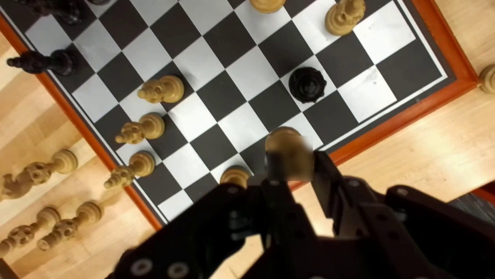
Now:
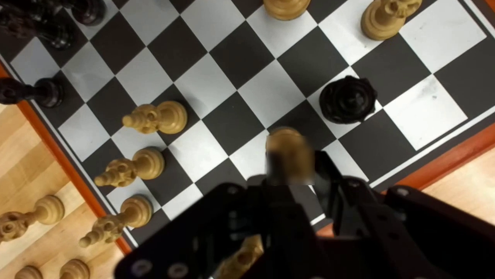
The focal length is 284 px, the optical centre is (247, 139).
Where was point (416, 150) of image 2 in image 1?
[358, 122]
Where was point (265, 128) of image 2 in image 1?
[247, 101]
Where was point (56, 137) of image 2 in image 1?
[70, 101]
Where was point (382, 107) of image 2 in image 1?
[336, 89]
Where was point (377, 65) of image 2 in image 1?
[335, 55]
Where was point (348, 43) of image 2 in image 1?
[314, 36]
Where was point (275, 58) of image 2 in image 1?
[256, 44]
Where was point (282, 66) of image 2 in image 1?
[262, 51]
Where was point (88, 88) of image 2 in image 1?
[98, 60]
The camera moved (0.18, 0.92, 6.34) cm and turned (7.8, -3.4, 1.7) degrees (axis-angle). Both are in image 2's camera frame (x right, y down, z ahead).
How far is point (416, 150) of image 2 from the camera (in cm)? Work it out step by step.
In image 1: (358, 122)
Lens distortion: small
With the camera's turn undone = (358, 122) rotated by (-7.8, 3.4, -1.7) degrees = (378, 157)
Disparity in x = 378 − 416 = -38 px
Pixels from centre = 378 − 247 = 131 px
Depth = (focal length × move right − pixels from centre × move ahead) ÷ disparity = (284 × 0.18 − 131 × 6.34) ÷ (-38) = (51.12 − 830.54) ÷ (-38) = -779.42 ÷ (-38) = 20.5 cm
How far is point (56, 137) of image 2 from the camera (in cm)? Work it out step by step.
In image 1: (70, 101)
Lens distortion: small
With the camera's turn undone = (70, 101) rotated by (-7.8, 3.4, -1.7) degrees = (93, 145)
Disparity in x = 93 − 56 = 37 px
Pixels from centre = 93 − 247 = -154 px
Depth = (focal length × move right − pixels from centre × move ahead) ÷ disparity = (284 × 0.18 − (-154) × 6.34) ÷ 37 = (51.12 − (-976.36)) ÷ 37 = 1027.48 ÷ 37 = 27.8 cm
